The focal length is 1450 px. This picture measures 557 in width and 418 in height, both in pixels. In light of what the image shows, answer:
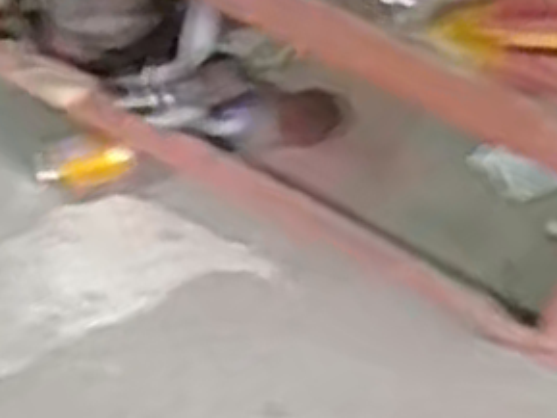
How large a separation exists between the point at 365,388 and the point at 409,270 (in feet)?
0.454

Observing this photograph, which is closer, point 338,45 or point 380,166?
point 338,45

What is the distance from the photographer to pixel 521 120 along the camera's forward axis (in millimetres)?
1148

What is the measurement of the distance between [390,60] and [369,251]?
336 mm

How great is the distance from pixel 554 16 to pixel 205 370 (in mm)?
562

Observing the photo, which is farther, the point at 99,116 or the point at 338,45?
the point at 99,116

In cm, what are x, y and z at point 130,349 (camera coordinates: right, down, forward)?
(-15.4, 14.6, 150.6)

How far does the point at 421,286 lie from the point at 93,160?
379 mm

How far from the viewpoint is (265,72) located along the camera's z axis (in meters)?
1.582

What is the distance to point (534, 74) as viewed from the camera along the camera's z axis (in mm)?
1160

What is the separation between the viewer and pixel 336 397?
1.512 m

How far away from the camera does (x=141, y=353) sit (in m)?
1.510

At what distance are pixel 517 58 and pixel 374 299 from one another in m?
0.442

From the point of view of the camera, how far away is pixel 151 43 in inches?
61.33

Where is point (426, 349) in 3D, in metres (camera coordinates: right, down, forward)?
(0.151, 0.144, 1.524)

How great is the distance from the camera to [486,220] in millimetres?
1547

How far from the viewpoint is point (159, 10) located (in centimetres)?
153.5

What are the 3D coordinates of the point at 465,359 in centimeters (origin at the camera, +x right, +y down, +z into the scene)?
(18.9, 15.3, 151.5)

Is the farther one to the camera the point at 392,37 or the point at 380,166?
the point at 380,166

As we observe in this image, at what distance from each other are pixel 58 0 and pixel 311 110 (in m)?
0.300

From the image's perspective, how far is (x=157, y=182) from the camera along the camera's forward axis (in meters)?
1.568
